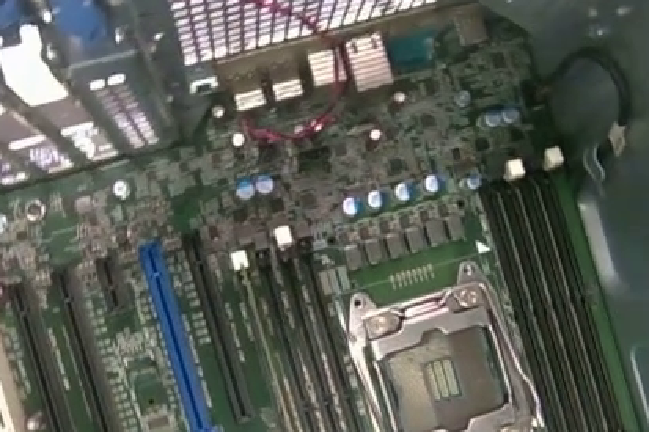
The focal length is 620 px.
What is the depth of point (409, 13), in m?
0.27
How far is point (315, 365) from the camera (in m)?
0.29
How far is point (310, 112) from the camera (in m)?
0.30
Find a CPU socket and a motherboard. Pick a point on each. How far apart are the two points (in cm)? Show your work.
CPU socket: at (451, 391), depth ≈ 29.9 cm
Motherboard: at (200, 336), depth ≈ 29.3 cm
Gap across the image ≈ 12.3 cm
Depth gap = 29.9 − 29.3 = 0.6 cm
Straight-line distance = √(gap across the image² + depth gap²) = √(12.3² + 0.6²) = 12.3 cm
